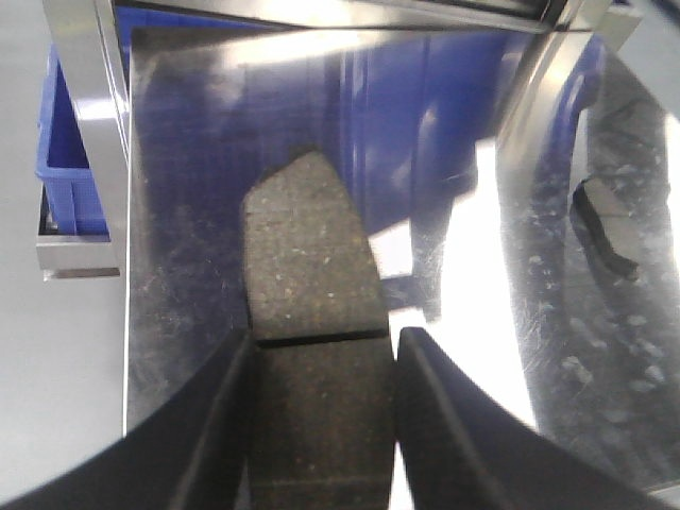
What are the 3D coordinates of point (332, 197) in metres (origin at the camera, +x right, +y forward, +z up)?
(0.002, 0.133, 0.009)

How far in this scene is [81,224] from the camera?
0.903 metres

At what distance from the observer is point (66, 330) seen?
1.251m

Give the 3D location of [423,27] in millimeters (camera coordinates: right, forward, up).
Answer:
(125, 667, 260)

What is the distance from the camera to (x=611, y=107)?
0.609 meters

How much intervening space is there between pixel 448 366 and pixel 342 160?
0.398 meters

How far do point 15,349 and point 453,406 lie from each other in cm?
136.4

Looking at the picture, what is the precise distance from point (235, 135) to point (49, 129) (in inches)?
20.22

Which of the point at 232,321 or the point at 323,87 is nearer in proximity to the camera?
the point at 232,321

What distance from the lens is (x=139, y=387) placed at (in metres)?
0.329

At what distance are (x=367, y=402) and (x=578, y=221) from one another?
1.426 feet

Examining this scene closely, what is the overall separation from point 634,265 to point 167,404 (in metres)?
0.458

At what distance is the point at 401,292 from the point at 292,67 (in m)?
0.296

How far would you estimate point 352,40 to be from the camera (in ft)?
2.036

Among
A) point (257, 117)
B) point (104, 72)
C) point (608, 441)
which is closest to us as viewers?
point (608, 441)

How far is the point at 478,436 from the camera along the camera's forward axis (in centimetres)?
7.6

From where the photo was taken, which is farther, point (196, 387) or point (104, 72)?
point (104, 72)

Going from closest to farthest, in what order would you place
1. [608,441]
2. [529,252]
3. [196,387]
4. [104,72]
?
[196,387]
[608,441]
[529,252]
[104,72]

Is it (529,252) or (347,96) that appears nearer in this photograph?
(529,252)

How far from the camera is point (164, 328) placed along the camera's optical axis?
1.167 feet

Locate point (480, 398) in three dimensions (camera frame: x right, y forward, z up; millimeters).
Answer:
(26, 88, -28)

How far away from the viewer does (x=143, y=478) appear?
6.5 centimetres

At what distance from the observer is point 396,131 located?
1.725 ft
